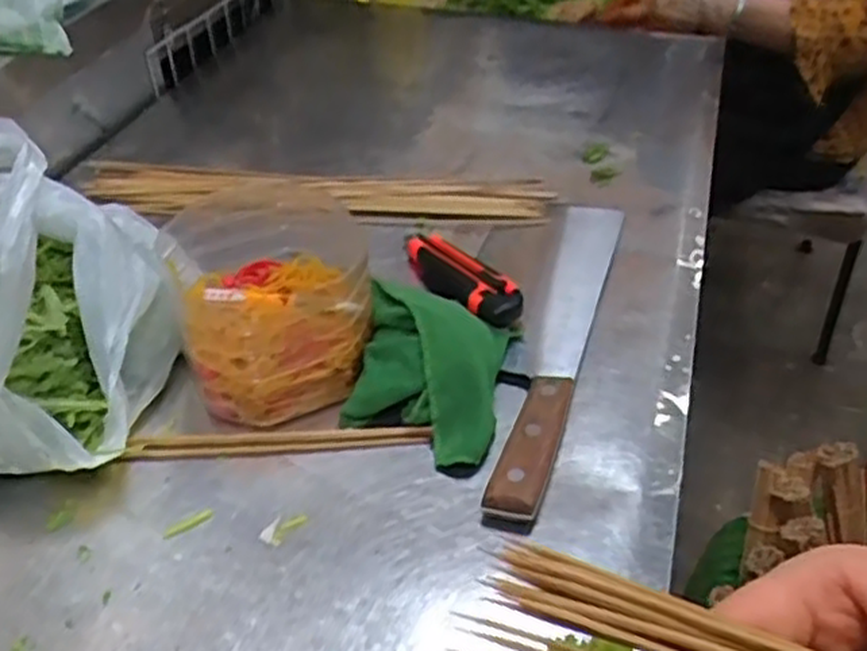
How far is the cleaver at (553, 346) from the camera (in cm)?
61.0
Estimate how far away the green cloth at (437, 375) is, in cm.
56.0
